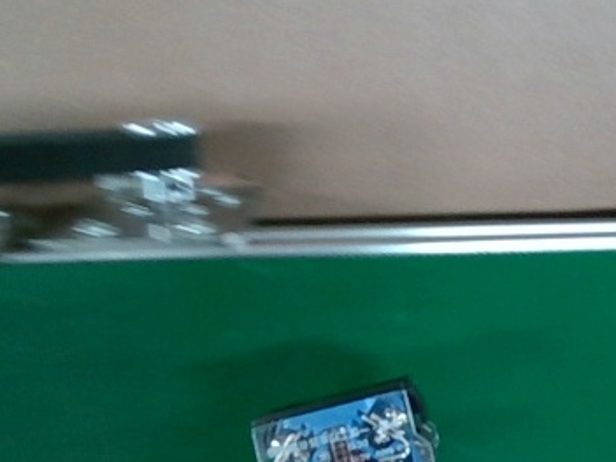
Operator: So how far away from us is the button at pixel (x=343, y=459) in this picture? Roughly is fine. Tell me briefly.
Robot: Estimated at 135 millimetres.
Operator: For the log: distance between the surface at (x=367, y=55) and the button at pixel (x=343, y=459)? Roughly is fine. Tell me briefly.
Robot: Roughly 139 millimetres in a straight line.
Operator: How far is the surface at (x=123, y=50) from me, looking through this camera? Roughly is fine. Tell me briefly.
Robot: Around 227 millimetres.
Operator: Estimate depth: the surface at (x=437, y=297). Roughly is fine. Tell me briefly.
Robot: Looks like 176 millimetres.
